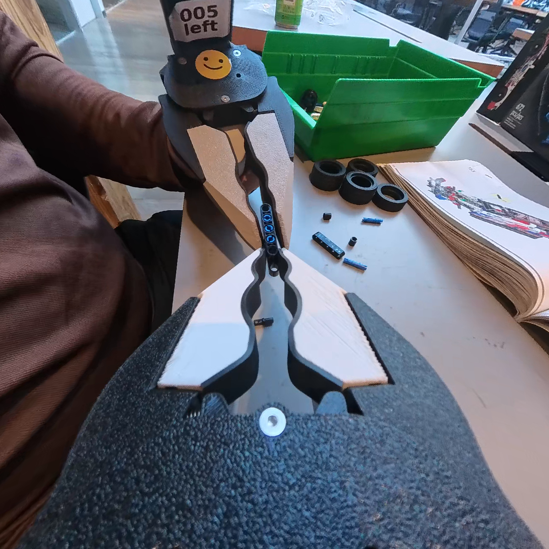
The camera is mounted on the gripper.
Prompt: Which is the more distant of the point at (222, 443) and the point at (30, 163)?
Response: The point at (30, 163) is the more distant one.

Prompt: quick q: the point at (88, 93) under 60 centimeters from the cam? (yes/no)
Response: Yes

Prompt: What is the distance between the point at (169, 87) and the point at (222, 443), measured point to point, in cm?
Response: Approximately 20.9 centimeters.

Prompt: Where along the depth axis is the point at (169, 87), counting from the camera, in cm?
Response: 16.0 centimeters or so.

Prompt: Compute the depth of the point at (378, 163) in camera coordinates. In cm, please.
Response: Roughly 36.7 centimeters from the viewpoint.

